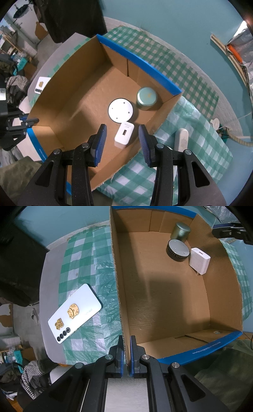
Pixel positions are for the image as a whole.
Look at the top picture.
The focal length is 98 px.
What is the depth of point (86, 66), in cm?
24.6
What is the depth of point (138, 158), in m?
0.23
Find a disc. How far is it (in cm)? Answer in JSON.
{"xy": [120, 110], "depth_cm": 22.6}
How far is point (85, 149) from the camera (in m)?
0.07
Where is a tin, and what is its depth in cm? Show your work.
Position in the image: (146, 98)
Edges: (136, 97), (157, 100)
Apparent size = sqrt((157 - 136)^2 + (100 - 97)^2) = 21 px
Real size ≈ 4.2 cm
Distance = focal length * real size / apparent size = 98 * 4.2 / 21 = 19.6 cm
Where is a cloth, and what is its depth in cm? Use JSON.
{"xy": [198, 129], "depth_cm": 22.5}
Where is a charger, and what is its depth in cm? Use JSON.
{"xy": [124, 135], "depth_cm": 18.7}
